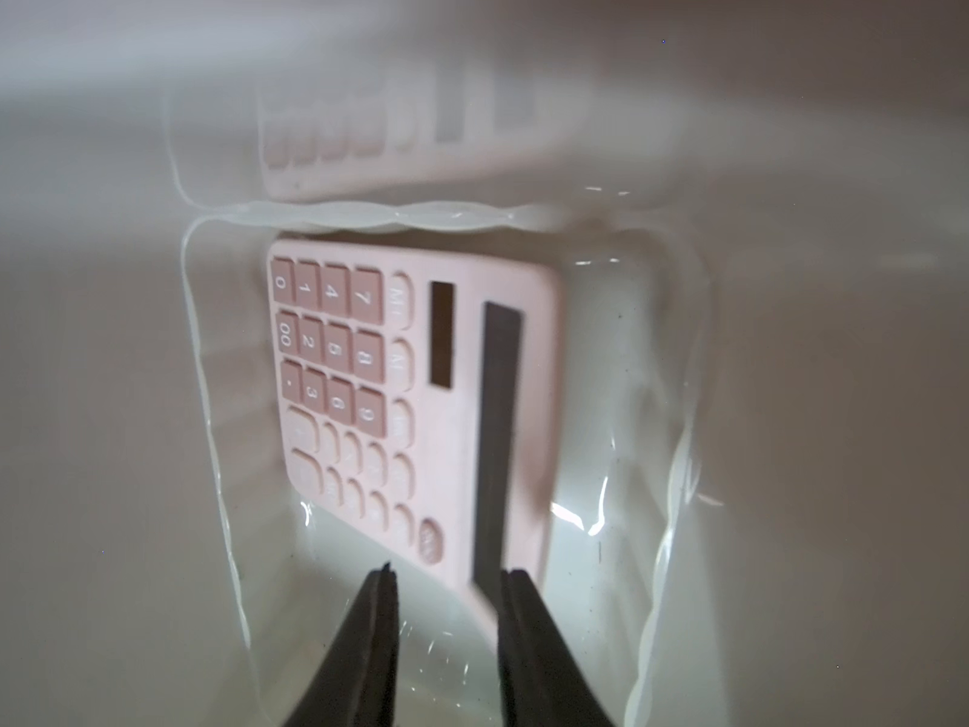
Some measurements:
**how far r the fingers from the calculator seen at column 416, row 391
No need to be exact. Spell it out.**
Five centimetres.

